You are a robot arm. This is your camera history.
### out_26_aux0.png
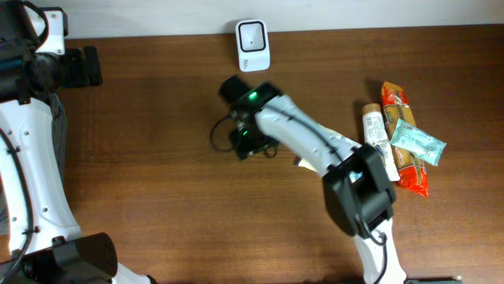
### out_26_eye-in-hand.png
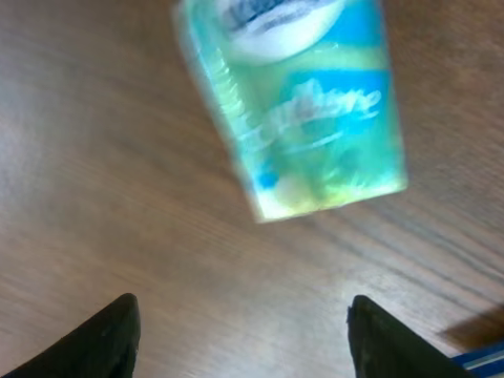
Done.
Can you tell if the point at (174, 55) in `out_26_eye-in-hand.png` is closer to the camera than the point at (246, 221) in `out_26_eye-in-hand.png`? Yes
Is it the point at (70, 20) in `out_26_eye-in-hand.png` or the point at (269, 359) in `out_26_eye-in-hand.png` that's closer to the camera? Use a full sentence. Weighing the point at (70, 20) in `out_26_eye-in-hand.png` against the point at (269, 359) in `out_26_eye-in-hand.png` for camera distance, the nearer is the point at (70, 20) in `out_26_eye-in-hand.png`.
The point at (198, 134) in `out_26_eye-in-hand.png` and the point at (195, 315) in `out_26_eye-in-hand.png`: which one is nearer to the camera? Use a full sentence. Between the point at (195, 315) in `out_26_eye-in-hand.png` and the point at (198, 134) in `out_26_eye-in-hand.png`, the nearer to the camera turns out to be the point at (198, 134) in `out_26_eye-in-hand.png`.
